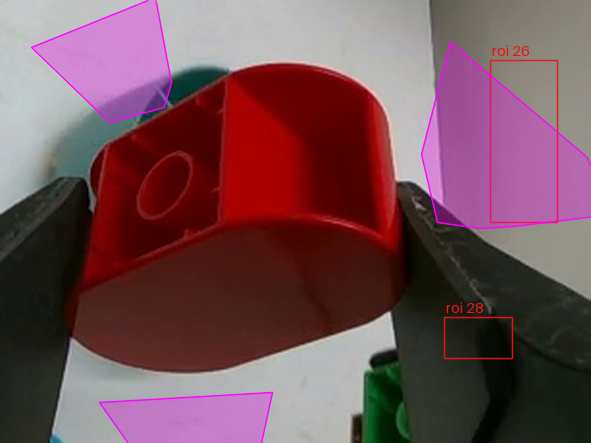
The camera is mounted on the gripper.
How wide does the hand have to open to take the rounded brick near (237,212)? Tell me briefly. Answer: Roughly 2.1 inches.
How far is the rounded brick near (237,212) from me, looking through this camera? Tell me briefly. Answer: Depth: 4.3 inches.
